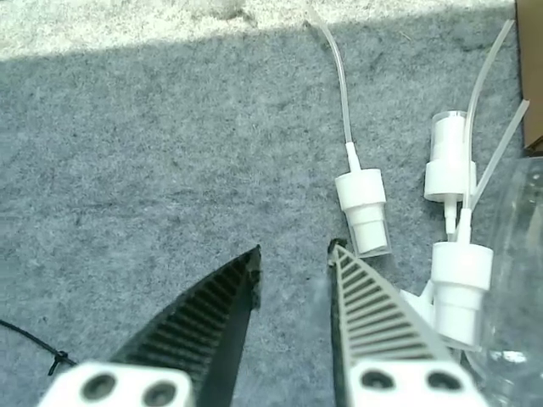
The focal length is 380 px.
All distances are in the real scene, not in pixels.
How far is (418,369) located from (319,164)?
0.140m

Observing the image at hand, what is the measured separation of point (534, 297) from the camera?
0.176m

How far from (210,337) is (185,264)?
0.394ft

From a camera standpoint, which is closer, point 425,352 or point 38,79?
point 425,352

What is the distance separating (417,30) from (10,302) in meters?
0.278

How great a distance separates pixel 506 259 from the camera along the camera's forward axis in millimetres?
181

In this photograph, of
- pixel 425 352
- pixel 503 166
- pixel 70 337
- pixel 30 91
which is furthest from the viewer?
pixel 30 91

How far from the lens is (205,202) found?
0.213 meters

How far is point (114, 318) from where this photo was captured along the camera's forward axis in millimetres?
212

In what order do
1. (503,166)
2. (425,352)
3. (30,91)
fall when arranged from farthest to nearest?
(30,91) → (503,166) → (425,352)

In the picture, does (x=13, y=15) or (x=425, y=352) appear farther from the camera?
(x=13, y=15)

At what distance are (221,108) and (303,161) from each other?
0.058 meters

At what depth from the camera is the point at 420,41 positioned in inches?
8.17

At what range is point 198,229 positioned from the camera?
0.694 feet

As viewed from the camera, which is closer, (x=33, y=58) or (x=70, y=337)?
(x=70, y=337)

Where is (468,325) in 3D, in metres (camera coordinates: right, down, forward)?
(0.077, 0.047, 0.150)

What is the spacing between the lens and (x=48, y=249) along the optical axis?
227 millimetres

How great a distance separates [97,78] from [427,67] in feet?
0.640

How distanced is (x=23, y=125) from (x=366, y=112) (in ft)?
0.698

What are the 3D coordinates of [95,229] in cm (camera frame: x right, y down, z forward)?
(-10.2, 1.5, 22.3)

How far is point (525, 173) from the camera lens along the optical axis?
0.185 m

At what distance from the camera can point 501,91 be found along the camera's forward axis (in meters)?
0.195

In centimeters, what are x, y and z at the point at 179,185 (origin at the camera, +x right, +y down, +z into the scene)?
(-5.2, -1.0, 21.8)
